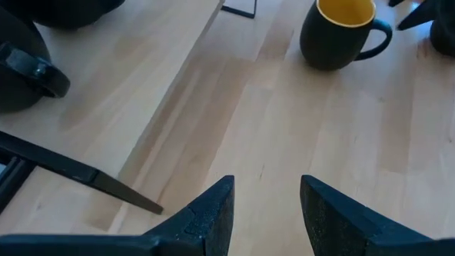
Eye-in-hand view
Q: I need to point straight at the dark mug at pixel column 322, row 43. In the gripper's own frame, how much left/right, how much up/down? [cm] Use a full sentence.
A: It's 10.9 cm right and 6.7 cm up in the gripper's frame.
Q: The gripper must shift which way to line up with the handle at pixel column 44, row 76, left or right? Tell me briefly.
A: The handle at pixel column 44, row 76? left.
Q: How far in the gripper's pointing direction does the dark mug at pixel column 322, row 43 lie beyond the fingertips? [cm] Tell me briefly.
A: Still 31.0 cm.
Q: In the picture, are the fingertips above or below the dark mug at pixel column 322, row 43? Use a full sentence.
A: In the picture, the fingertips are below the dark mug at pixel column 322, row 43.
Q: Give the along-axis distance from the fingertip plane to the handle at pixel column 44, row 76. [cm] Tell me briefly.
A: About 10.1 cm along the axis.
